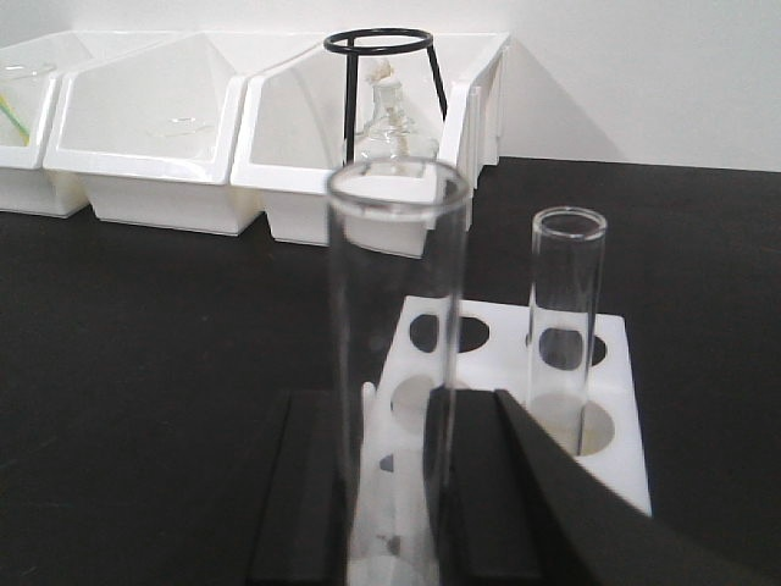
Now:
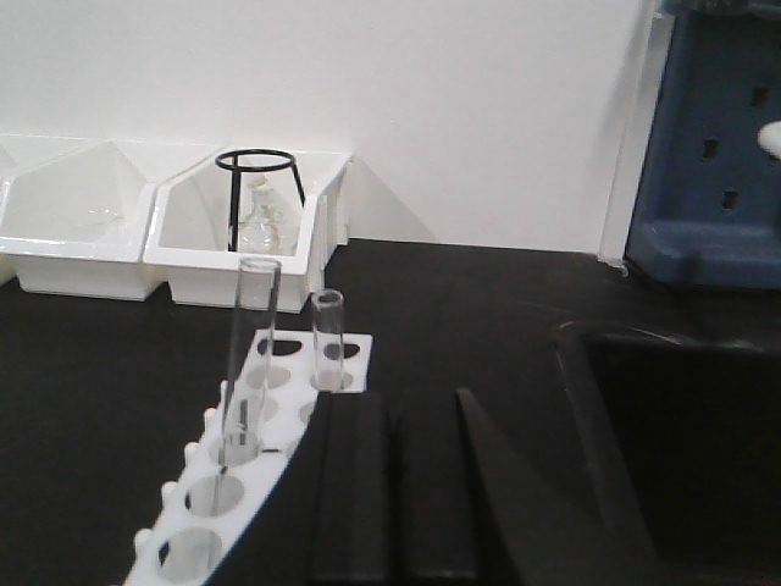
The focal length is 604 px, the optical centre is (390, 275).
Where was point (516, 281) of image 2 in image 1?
[760, 217]
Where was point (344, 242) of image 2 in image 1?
[494, 161]
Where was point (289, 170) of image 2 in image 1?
[424, 53]
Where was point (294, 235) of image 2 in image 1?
[429, 149]
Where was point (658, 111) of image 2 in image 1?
out of view
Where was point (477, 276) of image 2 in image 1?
[695, 209]
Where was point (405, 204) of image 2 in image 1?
[581, 106]
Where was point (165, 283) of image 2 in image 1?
[263, 214]
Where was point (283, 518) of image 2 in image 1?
on the gripper
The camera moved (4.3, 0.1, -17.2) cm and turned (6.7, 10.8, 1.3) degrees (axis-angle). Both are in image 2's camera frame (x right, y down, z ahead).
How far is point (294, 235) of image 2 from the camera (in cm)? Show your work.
Match in image 1: (429, 149)
Lens distortion: small
Corrected for the turn = (429, 149) rotated by (-6.7, -10.8, -1.3) degrees = (313, 221)
Shift in x = 313 − 294 = 19 px
Pixels from centre = 313 − 390 = -77 px
Depth = (focal length × move right − pixels from centre × move ahead) ÷ shift = (604 × 4.3 − (-77) × (-17.2)) ÷ 19 = (2597.2 − 1324.4) ÷ 19 = 1272.8 ÷ 19 = 67.0 cm
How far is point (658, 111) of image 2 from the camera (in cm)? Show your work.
Match in image 1: out of view, so can't triangulate
Depth ≈ 65.5 cm
